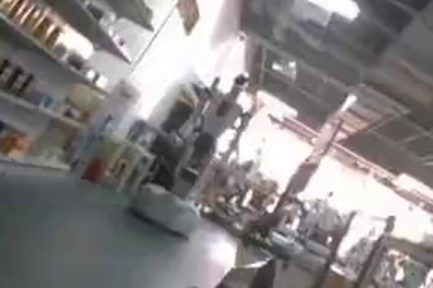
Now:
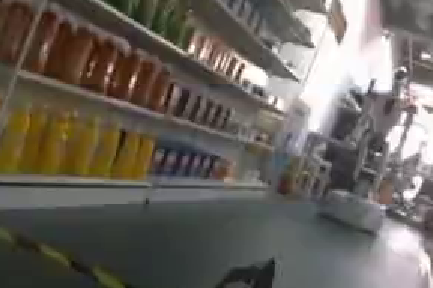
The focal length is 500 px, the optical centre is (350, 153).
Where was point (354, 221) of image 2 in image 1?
[165, 221]
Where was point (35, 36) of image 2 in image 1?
out of view
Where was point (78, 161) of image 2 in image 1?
out of view
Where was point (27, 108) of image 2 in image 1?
out of view
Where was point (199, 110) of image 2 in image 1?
out of view
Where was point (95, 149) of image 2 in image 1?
out of view
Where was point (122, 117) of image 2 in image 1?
out of view
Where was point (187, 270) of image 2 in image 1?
out of view
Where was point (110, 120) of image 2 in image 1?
out of view
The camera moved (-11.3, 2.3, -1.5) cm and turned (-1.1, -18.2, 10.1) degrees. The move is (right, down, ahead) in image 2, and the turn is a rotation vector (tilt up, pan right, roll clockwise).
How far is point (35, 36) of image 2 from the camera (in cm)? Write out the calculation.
Same point in image 1: out of view, so can't triangulate
Estimated depth ≈ 147.8 cm
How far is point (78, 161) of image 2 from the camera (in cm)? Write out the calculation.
Same point in image 1: out of view, so can't triangulate
Estimated depth ≈ 177.6 cm
